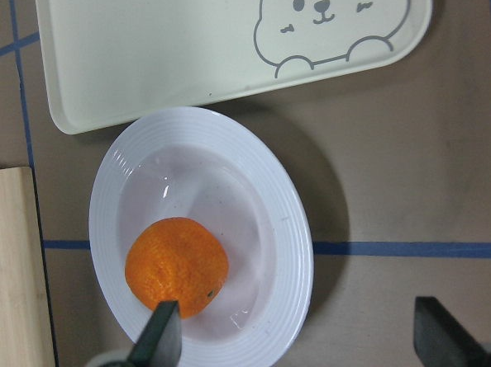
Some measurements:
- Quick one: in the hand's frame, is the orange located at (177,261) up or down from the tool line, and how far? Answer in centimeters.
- It's 2.1 centimeters down in the gripper's frame.
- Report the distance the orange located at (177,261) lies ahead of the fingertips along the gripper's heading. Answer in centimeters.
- That'd be 11.1 centimeters.
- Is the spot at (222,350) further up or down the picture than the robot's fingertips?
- In the picture, the spot at (222,350) appears further down.
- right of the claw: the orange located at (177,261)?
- no
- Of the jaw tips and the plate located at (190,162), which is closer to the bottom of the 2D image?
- The jaw tips are closer to the bottom edge than the plate located at (190,162).
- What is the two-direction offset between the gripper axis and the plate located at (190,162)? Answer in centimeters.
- Go 7.5 centimeters to the left and 4.5 centimeters up.
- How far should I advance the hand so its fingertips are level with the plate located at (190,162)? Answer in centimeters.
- 16.4 centimeters along the approach axis.
